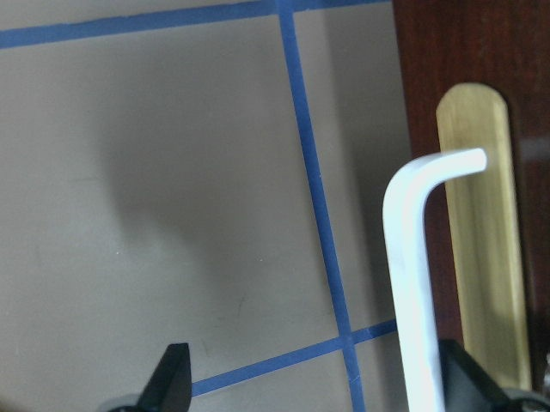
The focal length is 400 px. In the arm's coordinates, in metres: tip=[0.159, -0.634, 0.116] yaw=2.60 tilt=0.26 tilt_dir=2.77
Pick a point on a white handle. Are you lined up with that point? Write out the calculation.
White handle: pixel (411, 184)
Where the gripper would land: (252, 280)
Offset right in the picture ≈ 0.021 m
Offset up in the picture ≈ 0.066 m
Picture right, in the arm's axes = (cos(yaw), sin(yaw)) = (cos(2.60), sin(2.60)) = (-0.857, 0.516)
Picture up, in the arm's axes = (-sin(yaw), cos(yaw)) = (-0.516, -0.857)
Move = offset right × picture right + offset up × picture up = 0.021 × (-0.857, 0.516) + 0.066 × (-0.516, -0.857) = (-0.052, -0.046) m
New position = tip + move = (0.159, -0.634) + (-0.052, -0.046) = (0.107, -0.680) m
Length of the move = √((-0.052)² + (-0.046)²) = 0.069 m
Lined up (within 0.02 m)? 0.069 ≥ 0.02, so no
